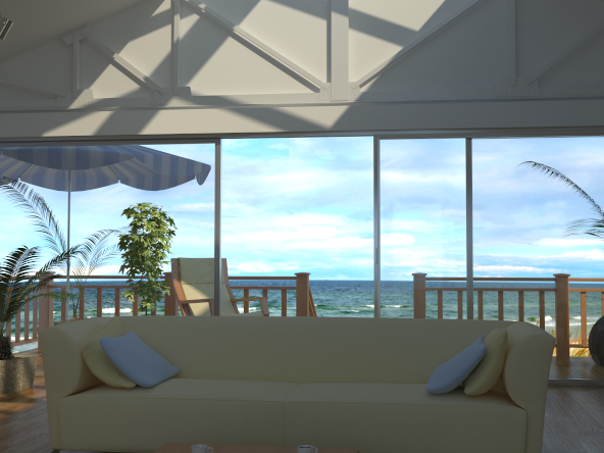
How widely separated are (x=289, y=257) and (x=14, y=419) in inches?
338

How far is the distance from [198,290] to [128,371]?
3.18m

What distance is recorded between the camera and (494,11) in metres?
7.21

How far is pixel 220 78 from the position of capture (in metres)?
7.51

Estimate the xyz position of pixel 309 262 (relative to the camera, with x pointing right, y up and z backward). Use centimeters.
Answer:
(12, -56, -1391)

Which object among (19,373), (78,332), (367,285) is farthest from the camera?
(367,285)

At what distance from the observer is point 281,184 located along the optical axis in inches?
549

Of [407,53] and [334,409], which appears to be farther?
[407,53]

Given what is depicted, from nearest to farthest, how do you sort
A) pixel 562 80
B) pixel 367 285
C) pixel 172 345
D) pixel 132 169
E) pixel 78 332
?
pixel 78 332, pixel 172 345, pixel 562 80, pixel 132 169, pixel 367 285

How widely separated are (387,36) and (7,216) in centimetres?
356

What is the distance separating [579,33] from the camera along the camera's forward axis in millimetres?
7105

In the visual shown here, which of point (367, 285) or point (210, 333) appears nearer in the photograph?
point (210, 333)

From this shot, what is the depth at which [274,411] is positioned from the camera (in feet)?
13.6

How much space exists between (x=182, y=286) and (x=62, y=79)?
81.0 inches

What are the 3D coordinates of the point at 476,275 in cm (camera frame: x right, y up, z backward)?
(138, -39, -713)

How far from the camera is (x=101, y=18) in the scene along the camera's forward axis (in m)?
7.65

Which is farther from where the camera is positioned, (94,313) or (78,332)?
(94,313)

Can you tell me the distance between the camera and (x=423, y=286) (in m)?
7.19

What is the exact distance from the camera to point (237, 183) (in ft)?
45.6

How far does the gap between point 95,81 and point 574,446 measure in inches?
194

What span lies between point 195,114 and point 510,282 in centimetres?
287

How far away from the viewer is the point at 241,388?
434cm

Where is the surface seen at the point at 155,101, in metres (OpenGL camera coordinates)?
(-1.22, 1.04, -7.53)
